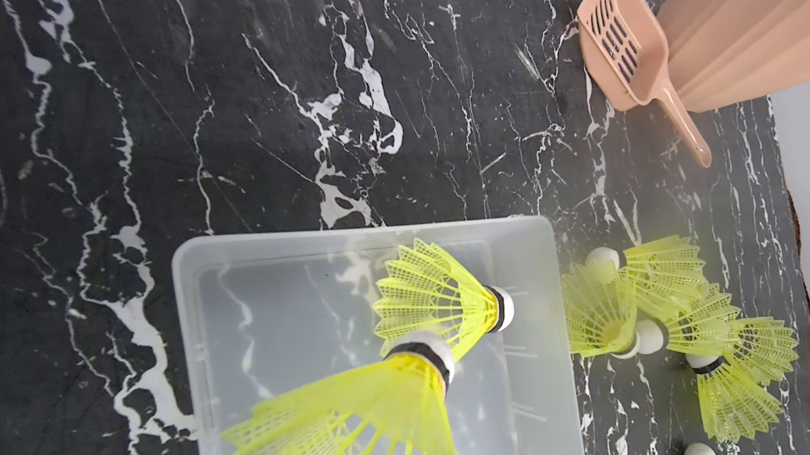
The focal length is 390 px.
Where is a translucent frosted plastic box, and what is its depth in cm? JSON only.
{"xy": [278, 294], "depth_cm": 18.9}
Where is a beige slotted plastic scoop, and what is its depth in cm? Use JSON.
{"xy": [624, 46], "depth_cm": 34.9}
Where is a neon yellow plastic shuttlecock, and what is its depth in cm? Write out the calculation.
Position in the image: (662, 265)
Edges: (643, 244), (655, 317)
Size in the image = √((655 - 643)² + (317 - 244)²) = 74 px
Physical size ≈ 5.2 cm
Depth = focal length × physical size / size in the image = 390 × 5.2 / 74 = 27.4 cm
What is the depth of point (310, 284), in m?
0.20
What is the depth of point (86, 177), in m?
0.16
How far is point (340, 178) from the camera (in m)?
0.21
